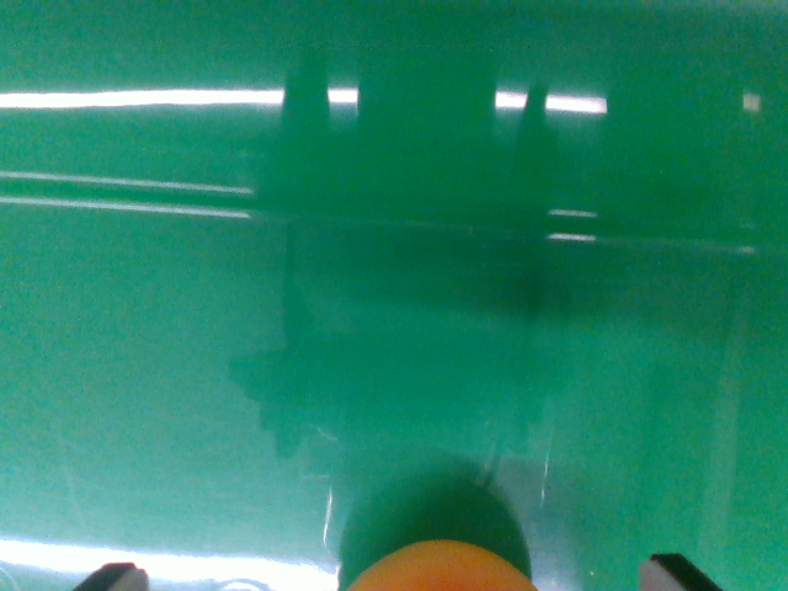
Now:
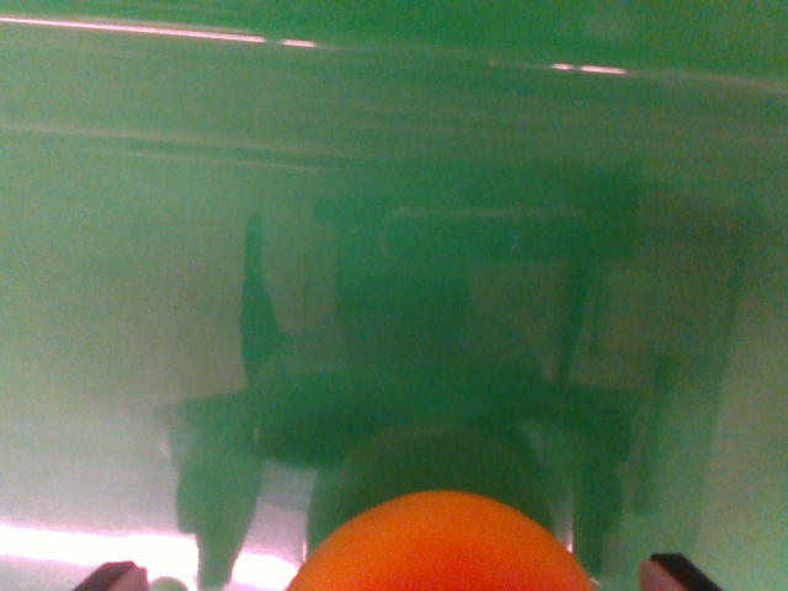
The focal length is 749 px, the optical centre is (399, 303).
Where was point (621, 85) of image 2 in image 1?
[564, 243]
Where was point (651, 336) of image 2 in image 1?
[592, 420]
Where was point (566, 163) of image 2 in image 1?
[527, 297]
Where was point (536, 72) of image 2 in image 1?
[503, 234]
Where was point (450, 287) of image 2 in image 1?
[445, 387]
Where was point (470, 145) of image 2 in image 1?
[458, 286]
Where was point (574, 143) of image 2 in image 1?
[532, 283]
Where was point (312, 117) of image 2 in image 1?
[344, 269]
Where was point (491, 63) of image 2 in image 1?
[471, 229]
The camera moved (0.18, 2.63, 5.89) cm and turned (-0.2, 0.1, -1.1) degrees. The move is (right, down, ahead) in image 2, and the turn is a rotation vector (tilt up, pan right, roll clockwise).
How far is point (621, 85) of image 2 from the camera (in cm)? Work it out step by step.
In image 1: (564, 243)
Lens distortion: small
With the camera's turn undone = (564, 243) rotated by (0.2, -0.1, 1.1) degrees = (564, 244)
Shift in y = 244 - 85 = 159 px
Pixels from centre = 244 - 303 = -59 px
Depth = (focal length * move down - pixels from centre * move ahead) / shift = (749 * 2.63 - (-59) * 5.89) / 159 = (1969.87 - (-347.51)) / 159 = 2317.38 / 159 = 14.6 cm
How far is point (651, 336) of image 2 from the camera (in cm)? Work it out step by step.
In image 1: (592, 420)
Lens distortion: small
With the camera's turn undone = (592, 420) rotated by (0.2, -0.1, 1.1) degrees = (588, 421)
Shift in y = 421 - 336 = 85 px
Pixels from centre = 421 - 303 = 118 px
Depth = (focal length * move down - pixels from centre * move ahead) / shift = (749 * 2.63 - 118 * 5.89) / 85 = (1969.87 - 695.02) / 85 = 1274.85 / 85 = 15.0 cm
